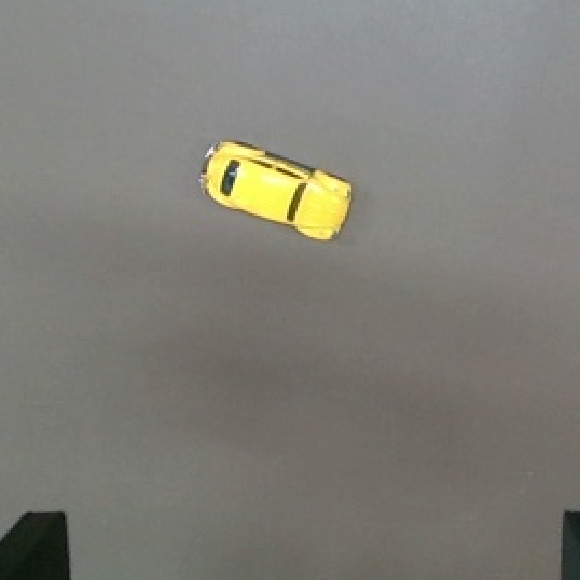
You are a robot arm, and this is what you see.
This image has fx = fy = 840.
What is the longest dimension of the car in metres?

0.110 m

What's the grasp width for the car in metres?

0.047 m

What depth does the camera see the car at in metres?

0.589 m

